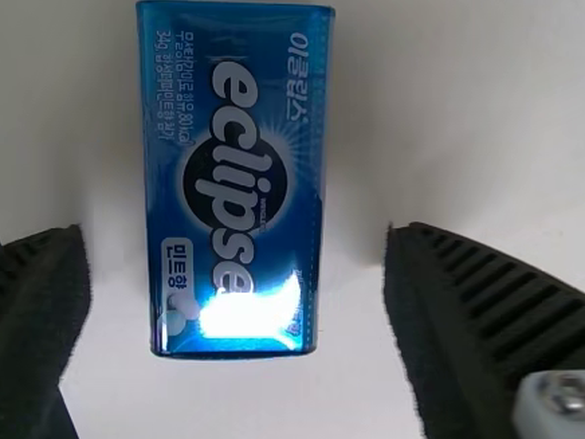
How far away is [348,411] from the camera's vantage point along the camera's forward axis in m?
0.157

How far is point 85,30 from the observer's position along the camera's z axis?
117 millimetres

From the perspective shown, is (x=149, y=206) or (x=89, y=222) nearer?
(x=149, y=206)

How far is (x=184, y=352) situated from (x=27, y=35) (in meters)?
0.080

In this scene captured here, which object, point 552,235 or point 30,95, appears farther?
point 552,235

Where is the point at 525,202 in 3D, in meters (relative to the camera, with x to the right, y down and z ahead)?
(0.062, -0.005, 0.142)

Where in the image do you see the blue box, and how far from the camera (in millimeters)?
[234,181], 108 millimeters

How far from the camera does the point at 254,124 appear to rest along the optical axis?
10.5cm

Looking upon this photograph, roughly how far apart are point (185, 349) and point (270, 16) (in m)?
0.073

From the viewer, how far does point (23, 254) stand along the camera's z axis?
0.329 feet

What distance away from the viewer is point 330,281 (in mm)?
143

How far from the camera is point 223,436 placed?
0.156 metres

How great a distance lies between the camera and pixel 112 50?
11.9 cm

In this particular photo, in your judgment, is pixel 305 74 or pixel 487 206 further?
pixel 487 206

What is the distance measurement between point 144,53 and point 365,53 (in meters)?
0.053

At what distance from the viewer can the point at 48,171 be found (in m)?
0.126

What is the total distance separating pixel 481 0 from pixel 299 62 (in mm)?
52

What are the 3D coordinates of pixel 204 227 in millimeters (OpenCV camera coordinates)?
(-18, 2, 110)
